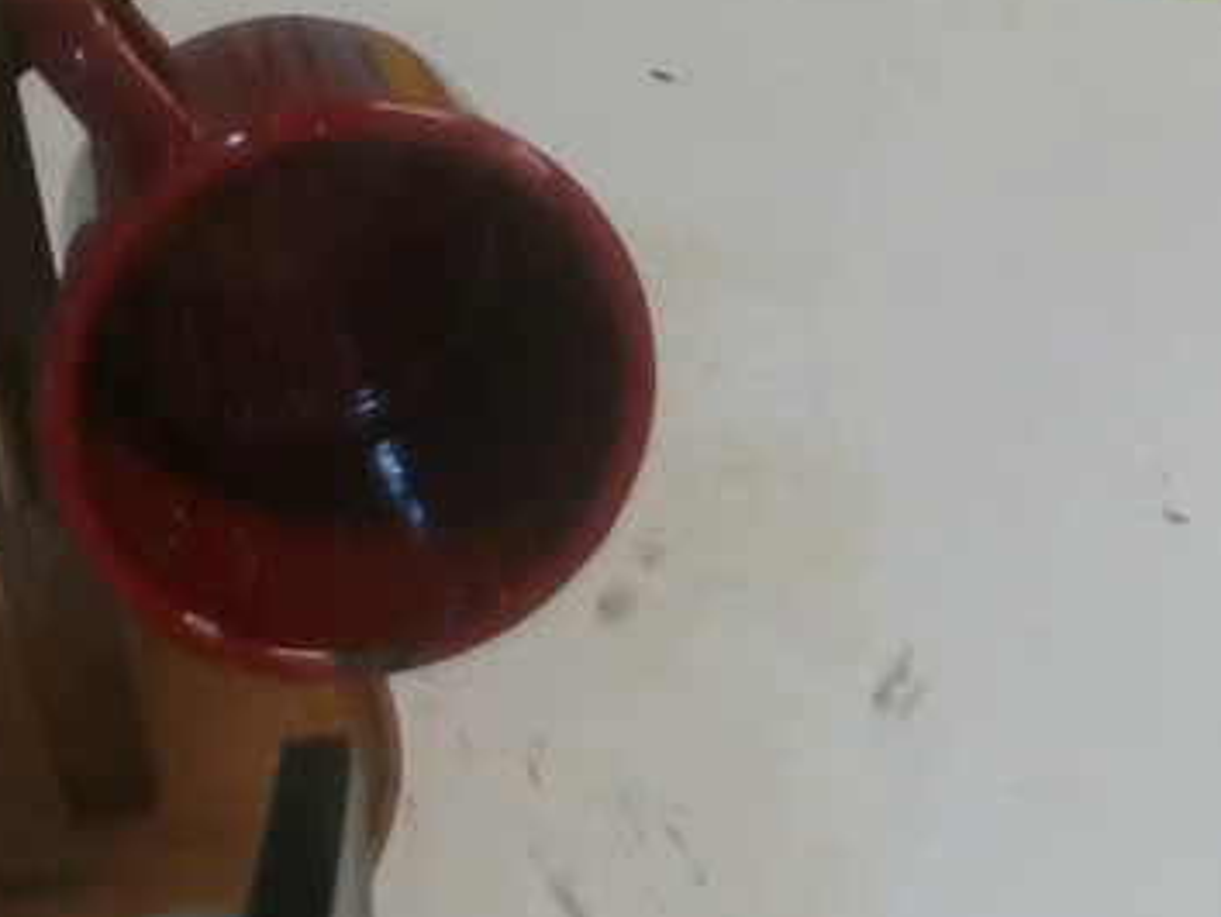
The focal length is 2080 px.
Let me know whether the red mug exceeds 0.04 meters in width. -> yes
Checking: how far is the red mug from my camera right now (m)? Round it. Number only. -> 0.41
